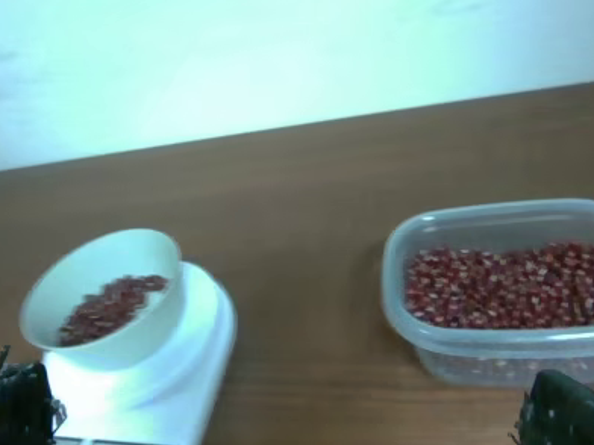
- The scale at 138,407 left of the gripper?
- Yes.
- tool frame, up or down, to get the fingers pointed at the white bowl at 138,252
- It's down.
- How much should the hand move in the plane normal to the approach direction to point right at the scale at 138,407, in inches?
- Move the gripper 4.3 in left and 7.7 in down.
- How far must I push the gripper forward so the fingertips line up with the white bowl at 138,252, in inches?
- It's 11.1 in.
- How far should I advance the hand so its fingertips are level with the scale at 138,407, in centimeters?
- 18.1 cm forward.
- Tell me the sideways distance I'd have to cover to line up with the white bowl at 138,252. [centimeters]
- That's 13.1 cm left.
